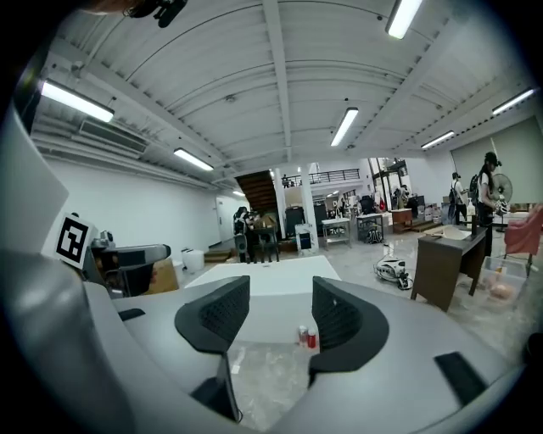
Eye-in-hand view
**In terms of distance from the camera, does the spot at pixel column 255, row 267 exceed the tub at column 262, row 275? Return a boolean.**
true

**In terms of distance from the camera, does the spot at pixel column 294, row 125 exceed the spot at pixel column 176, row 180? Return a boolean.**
false

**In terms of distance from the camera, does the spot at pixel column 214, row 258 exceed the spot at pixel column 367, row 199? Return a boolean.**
false

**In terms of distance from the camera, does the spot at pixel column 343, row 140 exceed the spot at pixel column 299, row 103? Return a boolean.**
true

